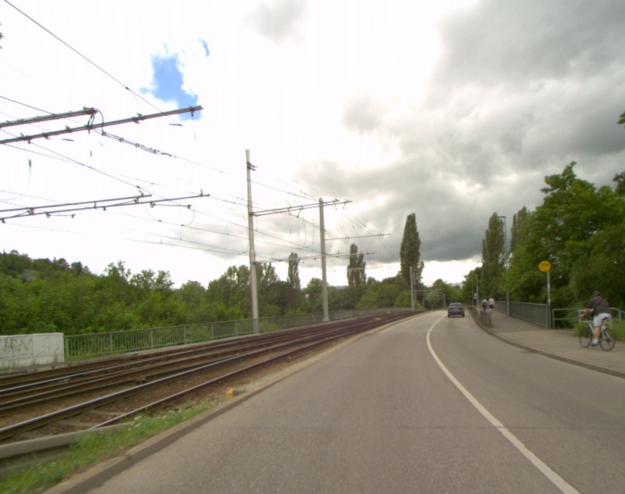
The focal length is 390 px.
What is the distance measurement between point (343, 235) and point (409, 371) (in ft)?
88.9

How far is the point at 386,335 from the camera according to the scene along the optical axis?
19.7m

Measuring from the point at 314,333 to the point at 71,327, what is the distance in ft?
44.0

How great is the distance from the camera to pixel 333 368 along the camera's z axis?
10795 millimetres

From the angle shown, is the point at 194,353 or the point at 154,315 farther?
the point at 154,315

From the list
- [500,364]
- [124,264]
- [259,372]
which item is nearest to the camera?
[500,364]

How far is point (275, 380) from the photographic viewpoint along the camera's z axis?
901 cm

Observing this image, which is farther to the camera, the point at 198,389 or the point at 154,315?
the point at 154,315

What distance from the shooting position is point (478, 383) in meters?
7.74

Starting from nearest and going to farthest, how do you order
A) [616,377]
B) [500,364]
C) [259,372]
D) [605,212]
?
1. [616,377]
2. [500,364]
3. [259,372]
4. [605,212]

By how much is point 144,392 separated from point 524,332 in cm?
1593

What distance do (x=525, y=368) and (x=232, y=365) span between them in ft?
29.3

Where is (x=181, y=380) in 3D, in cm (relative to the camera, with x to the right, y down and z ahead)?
(-351, 364, 1044)

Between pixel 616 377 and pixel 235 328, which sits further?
pixel 235 328

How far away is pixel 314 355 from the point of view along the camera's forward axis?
1432cm

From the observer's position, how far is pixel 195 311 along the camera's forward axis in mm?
29666

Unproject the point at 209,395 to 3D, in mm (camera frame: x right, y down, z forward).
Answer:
(-2324, 3412, 8699)

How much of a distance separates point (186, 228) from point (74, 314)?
42.7 feet

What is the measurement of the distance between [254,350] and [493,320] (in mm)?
17828

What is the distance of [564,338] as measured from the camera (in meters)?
14.5

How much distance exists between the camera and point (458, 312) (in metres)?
37.5

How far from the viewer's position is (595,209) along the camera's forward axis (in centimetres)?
2346

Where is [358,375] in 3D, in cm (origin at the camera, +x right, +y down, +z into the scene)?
(119, 325, 939)
